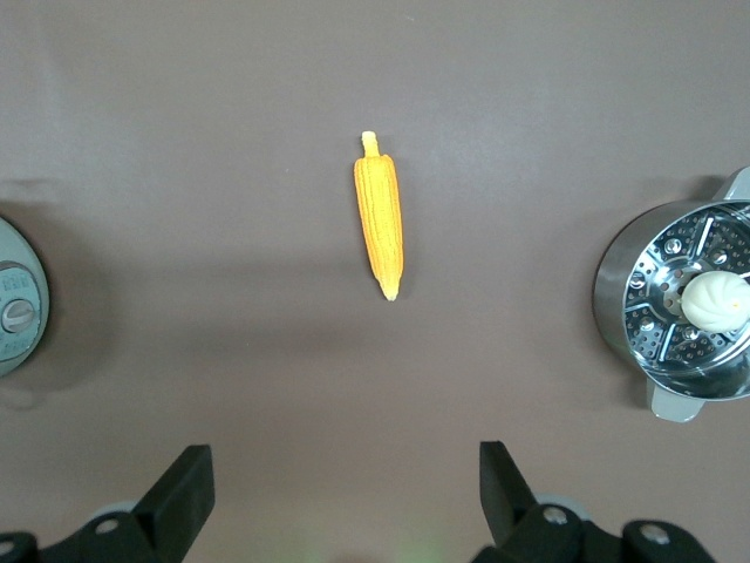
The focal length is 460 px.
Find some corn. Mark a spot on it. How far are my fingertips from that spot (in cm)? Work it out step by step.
Where the fingertips would meet: pixel (348, 448), depth ≈ 16.4 cm
Corn: pixel (376, 182), depth ≈ 53.0 cm
Forward = object depth − fingertip depth = 53.0 − 16.4 = 36.6 cm
Right of the fingertips ≈ 0.9 cm
Down from the fingertips ≈ -17.7 cm
Total distance = √(forward² + right² + down²) = √(36.6² + 0.9² + (-17.7)²) = 40.7 cm
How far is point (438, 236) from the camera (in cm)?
58.5
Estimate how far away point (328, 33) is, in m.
0.54
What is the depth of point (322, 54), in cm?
54.8
